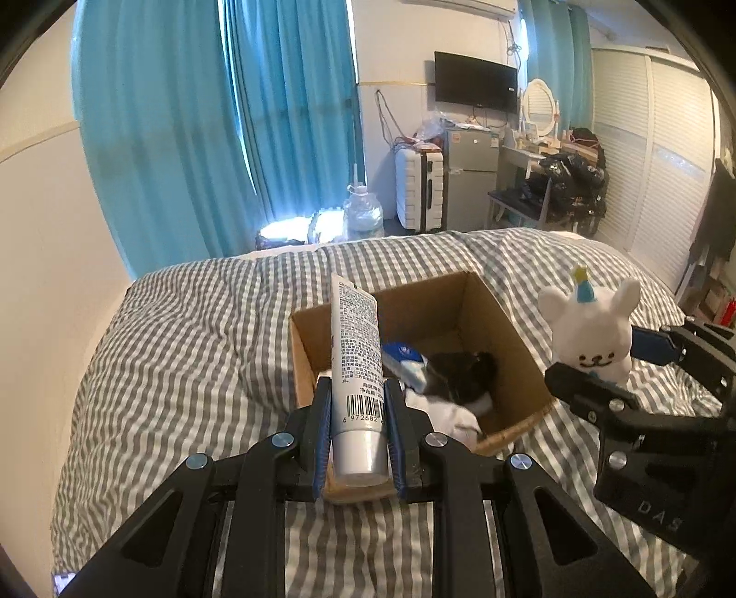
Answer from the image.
(1) Where along the depth axis is the white tube located at (357, 350), counting from the camera?
(1) 576 mm
(2) 265 mm
(3) 122 mm
Solution: 3
(2) Where along the depth axis is the blue-and-white packet located at (405, 361), counting from the camera?
(1) 616 mm
(2) 160 mm
(3) 313 mm
Solution: 3
(3) Where along the depth axis is pixel (164, 361), counting from the camera?
(1) 172 mm
(2) 90 mm
(3) 327 mm
(4) 48 mm
Solution: 3
(4) Where along the depth axis is the open cardboard box located at (506, 331), counting from the camera?
(1) 497 mm
(2) 143 mm
(3) 266 mm
Solution: 3
